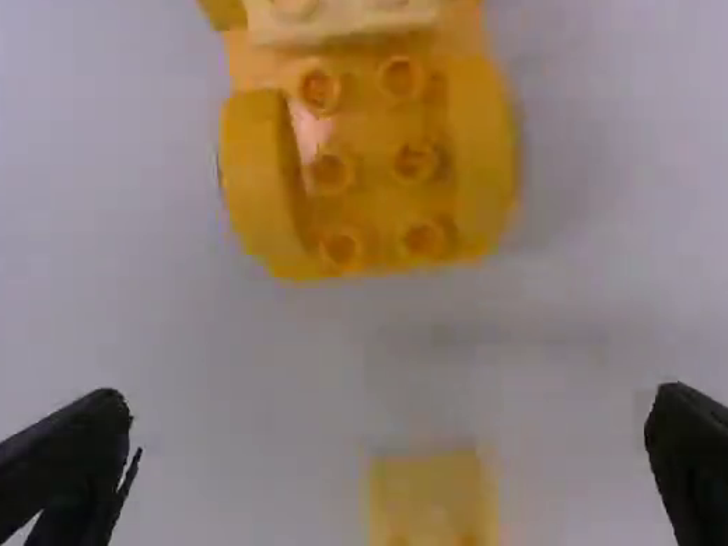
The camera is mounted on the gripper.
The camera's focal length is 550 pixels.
[request] vertical offset, wrist-cam image, gripper line to the small yellow block at (431, 500)
Tell me briefly.
[reply] Looks like 5.3 centimeters down.
[request] How far sideways must you move the gripper to be aligned with the small yellow block at (431, 500)? Tell me briefly.
[reply] 1.0 centimeters right to line up with the small yellow block at (431, 500).
[request] Measured only along the gripper's pointing direction, how far away from the fingertips is the small yellow block at (431, 500)? Tell me briefly.
[reply] Roughly 2.3 centimeters ahead of the tips.
